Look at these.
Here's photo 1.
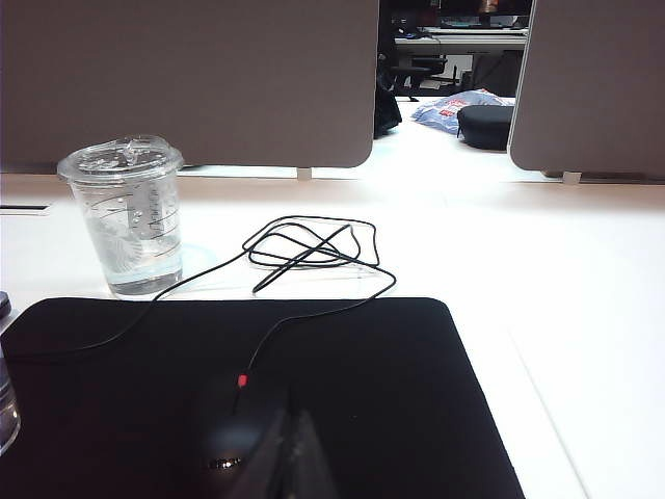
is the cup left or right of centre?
Left
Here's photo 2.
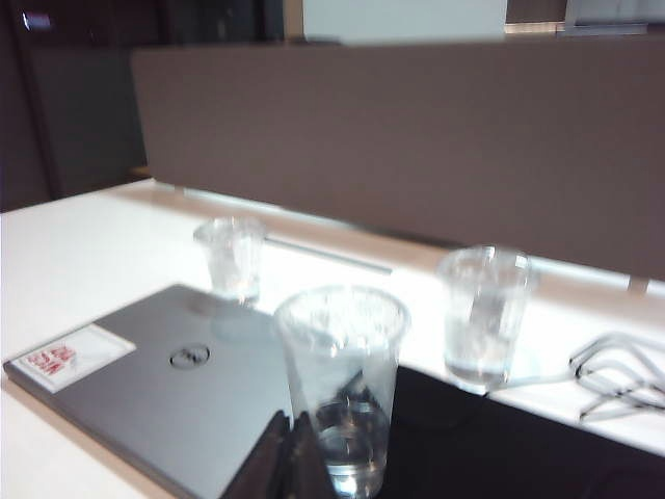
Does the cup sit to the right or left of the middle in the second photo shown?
Right
